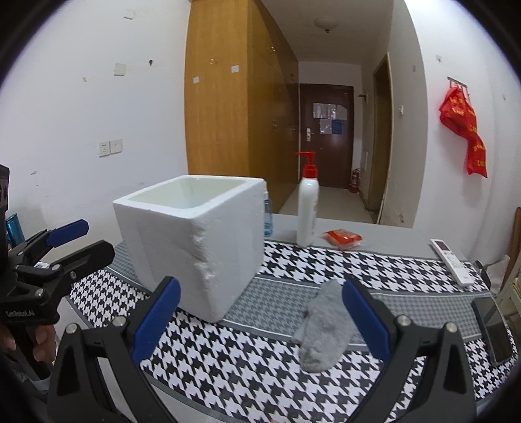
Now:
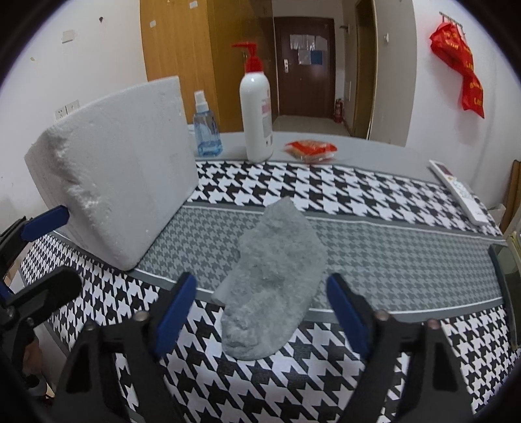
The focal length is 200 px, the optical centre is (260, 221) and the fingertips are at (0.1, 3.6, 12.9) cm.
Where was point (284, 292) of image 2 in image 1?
[335, 334]
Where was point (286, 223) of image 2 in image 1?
[336, 295]
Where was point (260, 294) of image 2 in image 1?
[321, 335]
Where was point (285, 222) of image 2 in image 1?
[336, 295]
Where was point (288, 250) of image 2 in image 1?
[338, 311]
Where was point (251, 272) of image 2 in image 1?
[317, 323]
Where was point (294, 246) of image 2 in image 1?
[341, 308]
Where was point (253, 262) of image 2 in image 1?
[318, 317]
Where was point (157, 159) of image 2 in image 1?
[247, 245]
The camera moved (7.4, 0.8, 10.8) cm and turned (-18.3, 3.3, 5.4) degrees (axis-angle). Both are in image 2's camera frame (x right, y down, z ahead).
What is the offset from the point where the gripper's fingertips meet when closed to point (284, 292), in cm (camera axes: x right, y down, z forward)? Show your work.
In image 1: (335, 334)
Lens distortion: too large to triangulate
Depth ≈ 14.3 cm
Right of the camera ≈ 1.8 cm
Down from the camera ≈ 5.4 cm
Offset = (right, down, depth) - fingertips = (1.8, 5.4, 14.3) - (0.1, 3.6, 12.9) = (1.7, 1.8, 1.4) cm
If I closed now, would that point be between the fingertips? no
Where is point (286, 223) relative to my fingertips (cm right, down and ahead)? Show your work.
In image 1: (336, 295)
Lens distortion: too large to triangulate
Depth ≈ 16.4 cm
Right of the camera = (x - centre x) * depth / focal length = (286 - 260) * 16.4 / 200 = 2.1 cm
Down from the camera = (y - centre y) * depth / focal length = (223 - 221) * 16.4 / 200 = 0.2 cm
Offset = (right, down, depth) - fingertips = (2.1, 0.2, 16.4) - (0.1, 3.6, 12.9) = (2.0, -3.4, 3.5) cm
If I closed now, would that point be between the fingertips? no
